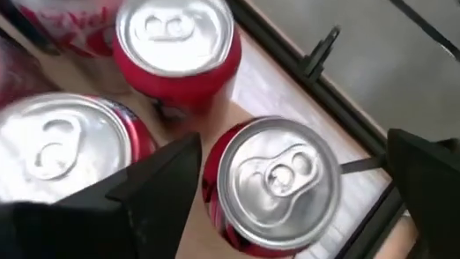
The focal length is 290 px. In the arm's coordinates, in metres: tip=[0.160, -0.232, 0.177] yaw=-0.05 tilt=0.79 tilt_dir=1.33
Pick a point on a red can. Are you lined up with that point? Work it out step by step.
Red can: pixel (271, 184)
Where the gripper would land if lowered vertically: (284, 154)
Error right in the picture ≈ -0.004 m
Error up in the picture ≈ -0.012 m
Picture right, in the arm's axes = (cos(yaw), sin(yaw)) = (cos(-0.05), sin(-0.05)) = (0.999, -0.050)
Picture up, in the arm's axes = (-sin(yaw), cos(yaw)) = (0.050, 0.999)
Move = error right × picture right + error up × picture up = -0.004 × (0.999, -0.050) + (-0.012) × (0.050, 0.999) = (-0.005, -0.012) m
Target = tip + move = (0.160, -0.232) + (-0.005, -0.012) = (0.155, -0.244) m
Distance to move = √((-0.005)² + (-0.012)²) = 0.013 m
Lined up (within 0.02 m)? 0.013 < 0.02, so yes
